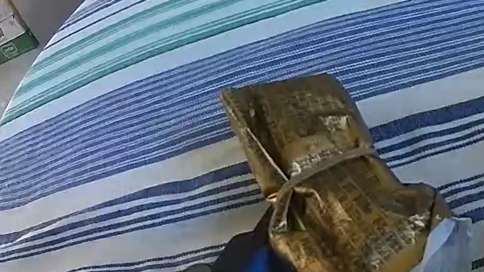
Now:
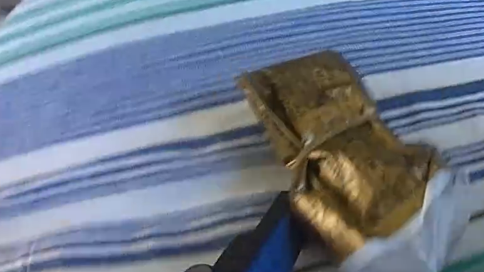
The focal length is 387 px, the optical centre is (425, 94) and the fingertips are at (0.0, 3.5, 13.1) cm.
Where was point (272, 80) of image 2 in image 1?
[260, 101]
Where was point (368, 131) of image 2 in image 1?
[363, 168]
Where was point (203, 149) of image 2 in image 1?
[199, 188]
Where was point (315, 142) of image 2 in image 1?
[302, 175]
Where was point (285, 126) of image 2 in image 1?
[270, 153]
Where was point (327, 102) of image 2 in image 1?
[319, 131]
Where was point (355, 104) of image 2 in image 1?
[350, 135]
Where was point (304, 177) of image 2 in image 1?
[286, 214]
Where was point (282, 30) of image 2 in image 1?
[282, 53]
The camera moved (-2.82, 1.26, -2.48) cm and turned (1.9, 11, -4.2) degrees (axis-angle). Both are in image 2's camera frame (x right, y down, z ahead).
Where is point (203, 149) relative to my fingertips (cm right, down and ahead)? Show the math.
Match in image 1: (199, 188)
Lens distortion: too large to triangulate
Depth by eye: about 13.7 cm
Right of the camera: about -9.0 cm
Down from the camera: about 2.2 cm
From the fingertips = (right, down, depth) - fingertips = (-9.0, 2.2, 13.7) - (0.0, 3.5, 13.1) = (-9.0, -1.3, 0.6) cm
Between the fingers? no
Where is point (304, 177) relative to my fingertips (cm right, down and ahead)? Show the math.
Match in image 1: (286, 214)
Lens distortion: too large to triangulate
Depth by eye: about 11.7 cm
Right of the camera: about -3.9 cm
Down from the camera: about 2.7 cm
From the fingertips = (right, down, depth) - fingertips = (-3.9, 2.7, 11.7) - (0.0, 3.5, 13.1) = (-3.9, -0.8, -1.4) cm
Between the fingers? maybe
